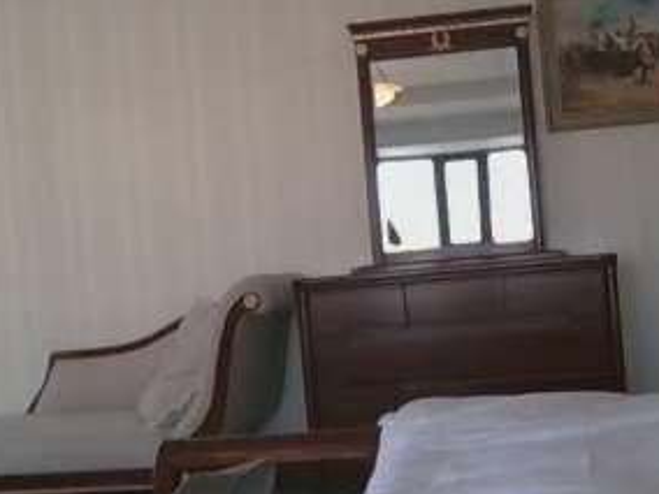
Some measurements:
Q1. For this photo, is pixel x=504, y=247 or pixel x=576, y=358 closer to the camera? Reply in plain English.
A1. Pixel x=576, y=358, I think.

Q2. need distance pixel x=504, y=247 to pixel x=161, y=114
Reply in plain English.
A2. 1.55 m

Q3. What distance is there between pixel x=437, y=38 and pixel x=565, y=151? Reply in plain English.
A3. roughly 0.69 m

Q4. Pixel x=193, y=56 — depth? Reply in plain English.
A4. 3.94 m from the camera.

Q5. As seen in the photo, which lies farther from the camera: pixel x=328, y=344 or pixel x=161, y=114? Reply in plain English.
A5. I think pixel x=161, y=114.

